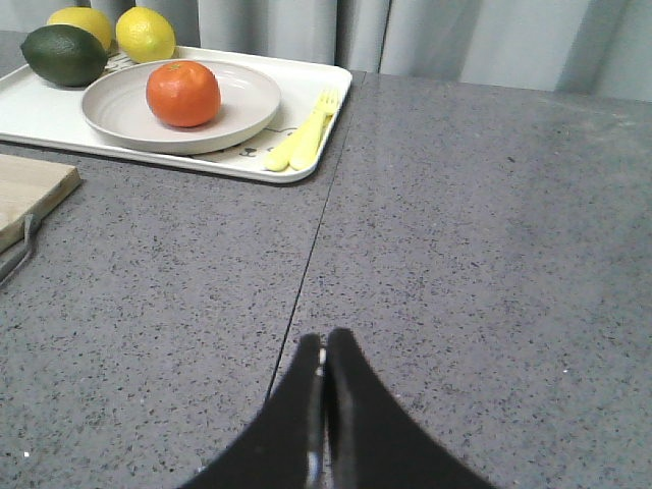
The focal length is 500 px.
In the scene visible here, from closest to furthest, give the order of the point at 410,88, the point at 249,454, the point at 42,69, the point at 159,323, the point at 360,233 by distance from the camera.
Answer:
the point at 249,454, the point at 159,323, the point at 360,233, the point at 42,69, the point at 410,88

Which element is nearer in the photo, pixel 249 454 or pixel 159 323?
pixel 249 454

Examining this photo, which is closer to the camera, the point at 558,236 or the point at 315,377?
the point at 315,377

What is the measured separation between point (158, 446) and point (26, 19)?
0.697 m

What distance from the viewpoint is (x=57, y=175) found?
41.4 centimetres

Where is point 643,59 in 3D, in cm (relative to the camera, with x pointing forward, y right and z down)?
(62.3, 39.5, -21.3)

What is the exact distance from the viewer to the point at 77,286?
339 millimetres

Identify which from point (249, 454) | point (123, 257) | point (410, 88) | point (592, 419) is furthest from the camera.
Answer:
point (410, 88)

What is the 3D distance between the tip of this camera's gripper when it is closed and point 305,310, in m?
0.218

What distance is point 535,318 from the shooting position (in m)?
0.338

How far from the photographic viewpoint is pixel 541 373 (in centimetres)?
30.4

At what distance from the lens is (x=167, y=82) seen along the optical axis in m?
0.477

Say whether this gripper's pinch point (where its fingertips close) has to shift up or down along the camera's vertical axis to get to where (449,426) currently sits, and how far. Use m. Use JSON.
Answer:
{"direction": "down", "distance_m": 0.073}

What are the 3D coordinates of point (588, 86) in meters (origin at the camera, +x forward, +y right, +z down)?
(0.663, 0.348, -0.192)

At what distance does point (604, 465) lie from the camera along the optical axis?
0.858 ft

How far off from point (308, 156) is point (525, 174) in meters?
0.208

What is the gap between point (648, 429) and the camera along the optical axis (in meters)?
0.278

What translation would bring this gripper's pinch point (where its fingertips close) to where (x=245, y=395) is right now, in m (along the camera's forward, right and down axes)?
(0.165, -0.046, 0.059)

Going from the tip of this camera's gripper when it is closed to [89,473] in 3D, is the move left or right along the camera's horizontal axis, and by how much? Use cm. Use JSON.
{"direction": "left", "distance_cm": 11.7}

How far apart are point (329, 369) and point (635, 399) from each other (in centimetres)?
27.8

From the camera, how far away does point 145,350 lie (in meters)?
0.302

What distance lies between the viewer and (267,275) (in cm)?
35.7

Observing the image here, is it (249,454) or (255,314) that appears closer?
(249,454)

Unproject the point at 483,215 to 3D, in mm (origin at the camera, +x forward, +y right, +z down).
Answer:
(428, 137, -15)

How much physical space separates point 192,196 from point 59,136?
170mm

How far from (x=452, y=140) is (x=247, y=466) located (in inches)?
19.91

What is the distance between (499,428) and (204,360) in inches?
6.72
